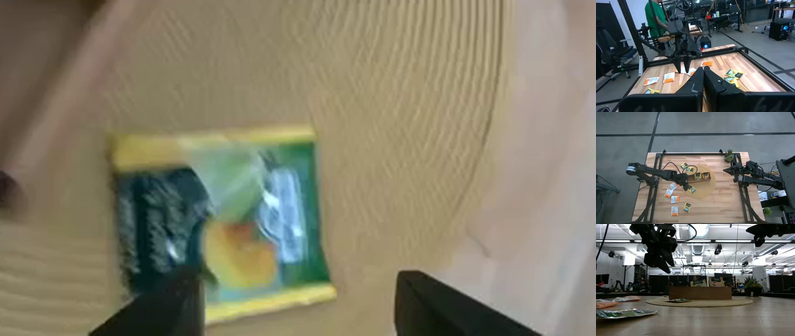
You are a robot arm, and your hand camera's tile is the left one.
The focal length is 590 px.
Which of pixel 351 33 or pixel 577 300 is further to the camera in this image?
pixel 577 300

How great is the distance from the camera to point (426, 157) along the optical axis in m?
0.258

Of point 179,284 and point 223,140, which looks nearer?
point 179,284

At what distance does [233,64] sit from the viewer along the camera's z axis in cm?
21.7

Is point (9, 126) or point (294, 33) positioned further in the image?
point (294, 33)

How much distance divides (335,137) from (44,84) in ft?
0.366

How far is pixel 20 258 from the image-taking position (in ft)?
0.572

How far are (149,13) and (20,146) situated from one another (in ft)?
0.212

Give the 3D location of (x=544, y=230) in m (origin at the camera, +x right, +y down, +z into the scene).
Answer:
(0.118, 0.030, 0.292)

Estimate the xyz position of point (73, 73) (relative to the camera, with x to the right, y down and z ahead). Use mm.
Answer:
(-71, -29, 180)

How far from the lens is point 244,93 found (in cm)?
21.8

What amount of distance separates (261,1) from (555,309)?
20.2cm

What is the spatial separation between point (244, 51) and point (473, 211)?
5.01 inches

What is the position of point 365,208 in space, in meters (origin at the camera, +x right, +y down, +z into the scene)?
(0.027, 0.016, 0.241)

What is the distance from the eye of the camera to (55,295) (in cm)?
17.8

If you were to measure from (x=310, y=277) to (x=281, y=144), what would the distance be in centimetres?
5.1

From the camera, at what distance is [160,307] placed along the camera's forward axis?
0.275 feet

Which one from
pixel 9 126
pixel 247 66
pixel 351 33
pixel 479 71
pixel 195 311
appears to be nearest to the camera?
pixel 195 311

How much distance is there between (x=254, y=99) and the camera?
22.0 cm

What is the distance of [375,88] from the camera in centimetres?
24.8

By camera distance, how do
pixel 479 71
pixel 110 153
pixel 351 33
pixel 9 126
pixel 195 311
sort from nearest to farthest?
pixel 195 311 < pixel 9 126 < pixel 110 153 < pixel 351 33 < pixel 479 71

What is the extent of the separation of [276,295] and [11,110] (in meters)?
0.110

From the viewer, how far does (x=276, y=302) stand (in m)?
0.214
